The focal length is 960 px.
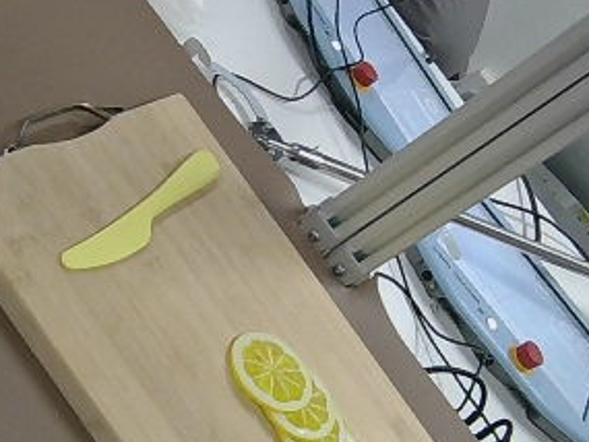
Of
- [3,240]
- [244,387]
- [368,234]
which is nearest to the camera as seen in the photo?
[3,240]

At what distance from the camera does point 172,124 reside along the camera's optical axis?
2.185 feet

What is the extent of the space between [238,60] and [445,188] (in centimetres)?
41.3

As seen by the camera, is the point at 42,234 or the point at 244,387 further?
the point at 244,387

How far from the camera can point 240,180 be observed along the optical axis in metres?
0.690

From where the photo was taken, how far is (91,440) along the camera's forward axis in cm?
50.3

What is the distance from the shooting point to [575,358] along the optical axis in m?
1.144

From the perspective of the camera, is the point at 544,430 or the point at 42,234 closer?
the point at 42,234

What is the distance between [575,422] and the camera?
1058mm

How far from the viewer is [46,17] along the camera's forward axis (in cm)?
66.0

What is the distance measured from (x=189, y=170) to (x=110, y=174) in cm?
6.6

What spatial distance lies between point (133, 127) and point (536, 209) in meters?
0.832

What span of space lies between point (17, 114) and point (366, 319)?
30.2 centimetres

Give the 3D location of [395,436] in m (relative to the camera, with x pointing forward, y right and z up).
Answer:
(0.662, 0.070, -0.149)

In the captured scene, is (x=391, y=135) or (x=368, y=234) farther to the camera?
(x=391, y=135)

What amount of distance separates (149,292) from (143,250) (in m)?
0.029

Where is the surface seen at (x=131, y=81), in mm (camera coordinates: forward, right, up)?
(690, -118, 101)

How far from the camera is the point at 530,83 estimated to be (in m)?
0.626

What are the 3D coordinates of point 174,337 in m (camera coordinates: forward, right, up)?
(0.562, -0.071, -0.069)

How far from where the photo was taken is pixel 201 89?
74.5 centimetres

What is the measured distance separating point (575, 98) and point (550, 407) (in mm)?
516

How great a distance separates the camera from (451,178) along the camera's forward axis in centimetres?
66.9

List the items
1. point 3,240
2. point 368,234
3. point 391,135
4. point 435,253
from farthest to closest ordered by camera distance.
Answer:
1. point 391,135
2. point 435,253
3. point 368,234
4. point 3,240
